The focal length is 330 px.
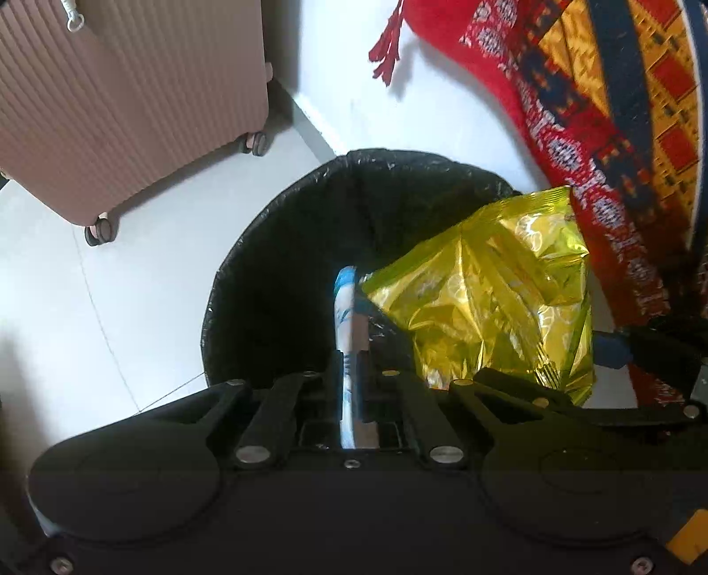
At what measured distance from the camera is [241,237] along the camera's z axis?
23.3 centimetres

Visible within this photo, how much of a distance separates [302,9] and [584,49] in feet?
1.594

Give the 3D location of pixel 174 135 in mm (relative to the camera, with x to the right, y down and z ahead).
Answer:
(-320, -257, 493)

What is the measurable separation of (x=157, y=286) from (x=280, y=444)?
0.643 metres

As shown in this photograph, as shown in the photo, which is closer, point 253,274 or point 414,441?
point 414,441

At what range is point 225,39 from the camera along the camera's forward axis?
0.375m

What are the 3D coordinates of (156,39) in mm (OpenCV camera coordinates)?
(-264, -323, 299)

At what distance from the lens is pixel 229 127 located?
57.1 centimetres

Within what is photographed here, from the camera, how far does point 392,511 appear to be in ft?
0.144

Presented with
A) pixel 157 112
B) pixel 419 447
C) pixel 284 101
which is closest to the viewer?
pixel 419 447

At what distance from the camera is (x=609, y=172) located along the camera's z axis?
161 mm

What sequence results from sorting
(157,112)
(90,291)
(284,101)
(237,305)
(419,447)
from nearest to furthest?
(419,447) < (237,305) < (157,112) < (90,291) < (284,101)

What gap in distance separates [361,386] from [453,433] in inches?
1.82

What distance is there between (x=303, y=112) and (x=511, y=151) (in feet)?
1.627

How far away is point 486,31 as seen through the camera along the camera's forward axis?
18.0 cm

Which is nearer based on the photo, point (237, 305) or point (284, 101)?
point (237, 305)

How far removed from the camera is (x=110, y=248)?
22.88 inches

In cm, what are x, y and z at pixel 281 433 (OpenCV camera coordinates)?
(-1.6, 3.4, 6.6)

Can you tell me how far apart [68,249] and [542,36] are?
893 mm

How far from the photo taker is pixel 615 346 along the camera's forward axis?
12.7 cm

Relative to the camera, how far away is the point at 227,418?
0.072 meters

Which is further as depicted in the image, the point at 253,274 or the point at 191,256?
the point at 191,256

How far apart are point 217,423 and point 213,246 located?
61.2cm
